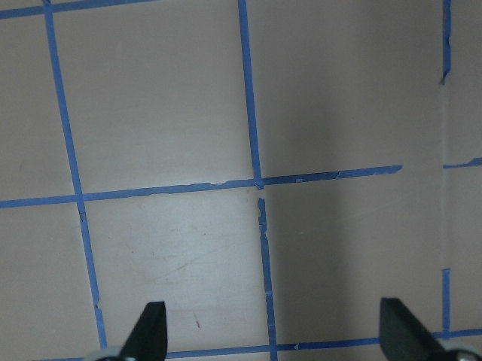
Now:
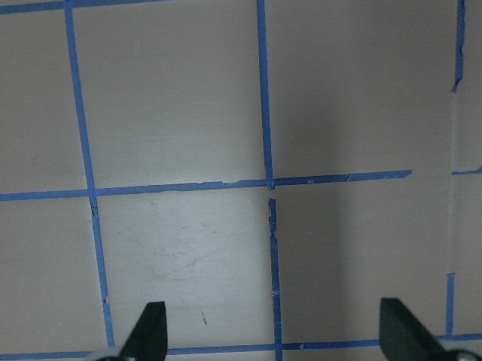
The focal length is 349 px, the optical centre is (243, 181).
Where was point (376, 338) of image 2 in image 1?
[373, 336]
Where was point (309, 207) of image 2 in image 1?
[299, 206]
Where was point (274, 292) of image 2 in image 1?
[267, 293]
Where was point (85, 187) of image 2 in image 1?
[72, 193]
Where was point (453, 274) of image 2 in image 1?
[448, 270]
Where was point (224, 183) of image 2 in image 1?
[211, 184]
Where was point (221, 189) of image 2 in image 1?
[210, 191]
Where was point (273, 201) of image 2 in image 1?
[262, 200]
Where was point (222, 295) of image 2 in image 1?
[214, 298]
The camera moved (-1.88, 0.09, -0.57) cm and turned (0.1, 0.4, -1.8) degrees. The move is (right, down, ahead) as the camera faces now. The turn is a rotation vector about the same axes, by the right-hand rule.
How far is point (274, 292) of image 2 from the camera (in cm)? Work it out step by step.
Match in image 1: (267, 293)
Lens distortion: small
Without the rotation = (267, 293) rotated by (-0.1, -0.4, 1.8) degrees = (261, 294)
Disparity in x = 261 − 274 = -13 px
Pixels from centre = 261 − 243 = 18 px
Depth = (focal length × move right − pixels from centre × move ahead) / disparity = (349 × (-1.88) − 18 × (-0.57)) / (-13) = (-656.12 − (-10.26)) / (-13) = -645.86 / (-13) = 49.7 cm
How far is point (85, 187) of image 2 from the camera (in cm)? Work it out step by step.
Match in image 1: (72, 193)
Lens distortion: small
Without the rotation = (72, 193) rotated by (-0.1, -0.4, 1.8) degrees = (69, 188)
Disparity in x = 69 − 85 = -16 px
Pixels from centre = 69 − 243 = -174 px
Depth = (focal length × move right − pixels from centre × move ahead) / disparity = (349 × (-1.88) − (-174) × (-0.57)) / (-16) = (-656.12 − 99.18) / (-16) = -755.3 / (-16) = 47.2 cm
